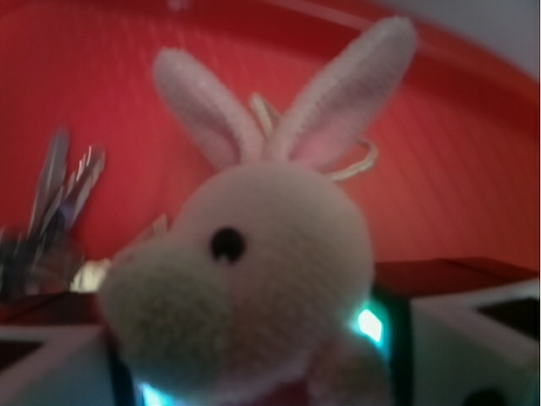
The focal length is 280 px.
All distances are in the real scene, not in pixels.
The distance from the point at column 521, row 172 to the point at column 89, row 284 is 179 mm.
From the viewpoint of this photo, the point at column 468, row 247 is 105 mm away.
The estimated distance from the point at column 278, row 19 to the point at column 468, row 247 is 114 mm.
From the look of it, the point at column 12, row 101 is 97 mm from the camera.
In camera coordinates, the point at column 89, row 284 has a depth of 96 mm.
